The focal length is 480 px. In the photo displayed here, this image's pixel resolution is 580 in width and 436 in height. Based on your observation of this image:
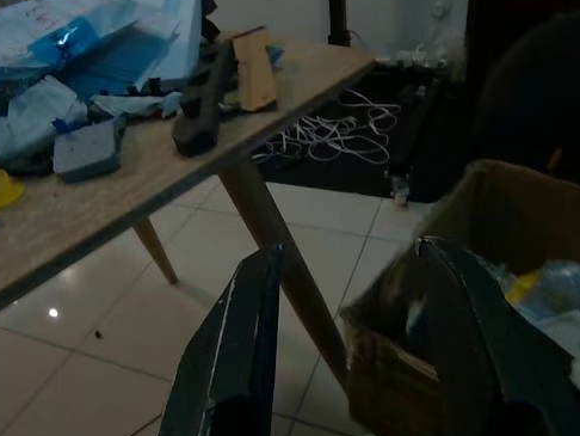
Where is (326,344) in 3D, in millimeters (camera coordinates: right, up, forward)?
(58, -200, 789)

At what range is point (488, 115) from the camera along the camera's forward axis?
0.653 meters

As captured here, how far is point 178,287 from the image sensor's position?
1.339 meters

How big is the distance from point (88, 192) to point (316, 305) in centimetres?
43.0

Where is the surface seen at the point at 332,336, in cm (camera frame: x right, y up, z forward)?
(6.7, -18.6, 78.4)

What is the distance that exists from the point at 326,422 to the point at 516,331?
3.202 feet

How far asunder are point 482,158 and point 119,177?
1.681 feet

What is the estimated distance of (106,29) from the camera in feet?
1.514

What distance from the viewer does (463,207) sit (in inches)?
24.07

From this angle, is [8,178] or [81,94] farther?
[81,94]

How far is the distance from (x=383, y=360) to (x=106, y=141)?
0.294 m

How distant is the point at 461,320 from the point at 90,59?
0.483 m

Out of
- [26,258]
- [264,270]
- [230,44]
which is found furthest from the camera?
[230,44]

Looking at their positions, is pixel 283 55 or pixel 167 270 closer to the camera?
pixel 283 55

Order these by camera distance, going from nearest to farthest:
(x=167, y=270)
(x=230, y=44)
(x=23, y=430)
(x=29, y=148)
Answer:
(x=29, y=148) < (x=230, y=44) < (x=23, y=430) < (x=167, y=270)

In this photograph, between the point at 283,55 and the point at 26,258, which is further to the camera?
the point at 283,55

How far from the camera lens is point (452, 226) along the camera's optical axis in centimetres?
59.7

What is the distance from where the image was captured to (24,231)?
0.333 meters

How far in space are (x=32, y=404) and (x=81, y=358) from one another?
0.418ft

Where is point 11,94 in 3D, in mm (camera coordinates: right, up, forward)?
(-232, 103, 413)

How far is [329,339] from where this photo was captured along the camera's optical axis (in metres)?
0.785

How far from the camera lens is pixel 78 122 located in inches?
16.84

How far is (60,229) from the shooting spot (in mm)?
329
